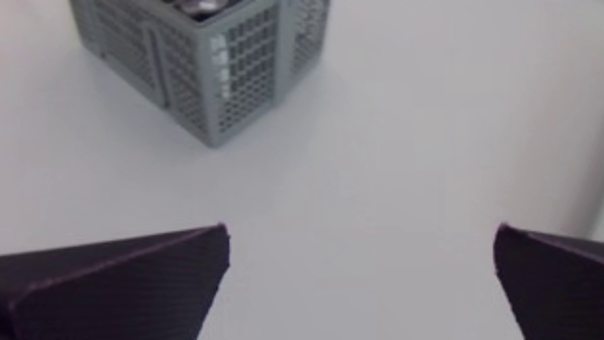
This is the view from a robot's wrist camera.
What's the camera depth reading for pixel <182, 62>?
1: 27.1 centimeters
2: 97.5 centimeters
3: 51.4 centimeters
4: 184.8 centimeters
1: 27.1 centimeters
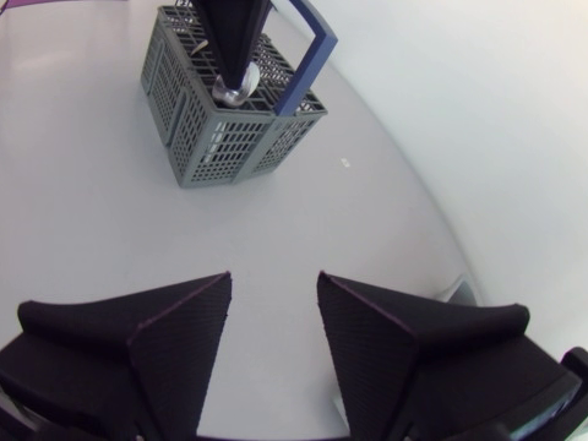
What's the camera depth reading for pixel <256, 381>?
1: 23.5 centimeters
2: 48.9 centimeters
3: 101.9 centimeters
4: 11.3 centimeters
1: 23.5 centimeters
